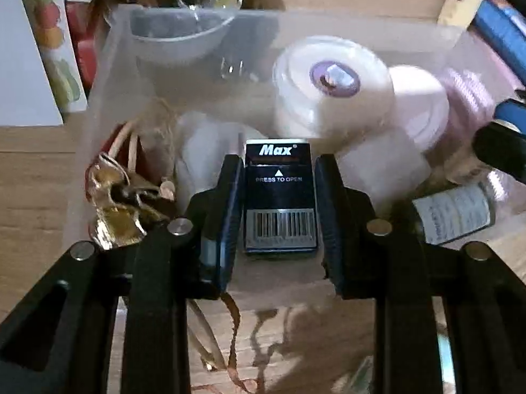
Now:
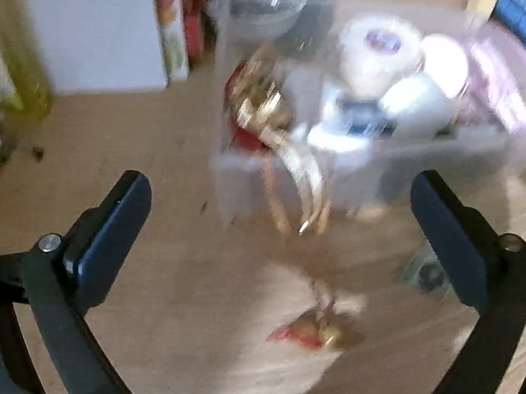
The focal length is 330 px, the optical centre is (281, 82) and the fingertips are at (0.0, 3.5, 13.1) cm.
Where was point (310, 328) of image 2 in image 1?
out of view
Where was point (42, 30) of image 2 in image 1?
out of view
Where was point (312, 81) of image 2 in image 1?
[228, 142]
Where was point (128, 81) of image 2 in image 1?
[20, 116]
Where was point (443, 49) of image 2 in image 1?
[415, 82]
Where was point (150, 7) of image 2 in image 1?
[28, 26]
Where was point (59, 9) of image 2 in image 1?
out of view
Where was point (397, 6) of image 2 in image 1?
[356, 19]
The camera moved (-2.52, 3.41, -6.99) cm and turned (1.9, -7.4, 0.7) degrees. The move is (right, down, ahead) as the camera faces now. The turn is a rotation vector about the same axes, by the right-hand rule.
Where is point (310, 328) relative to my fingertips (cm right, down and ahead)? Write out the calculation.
Match in image 1: out of view, so can't triangulate
Depth by eye ≈ 14.0 cm
Right of the camera ≈ 1.6 cm
Down from the camera ≈ 13.2 cm
Offset = (right, down, depth) − fingertips = (1.6, 13.2, 14.0) − (0.0, 3.5, 13.1) = (1.6, 9.7, 0.9) cm
Would closing now pinch that exact spot? no
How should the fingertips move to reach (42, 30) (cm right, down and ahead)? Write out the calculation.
Match in image 1: out of view, so can't triangulate
Depth by eye ≈ 22.4 cm
Right of the camera ≈ -20.3 cm
Down from the camera ≈ -4.4 cm
Offset = (right, down, depth) − fingertips = (-20.3, -4.4, 22.4) − (0.0, 3.5, 13.1) = (-20.3, -7.9, 9.3) cm
Would closing now pinch that exact spot? no
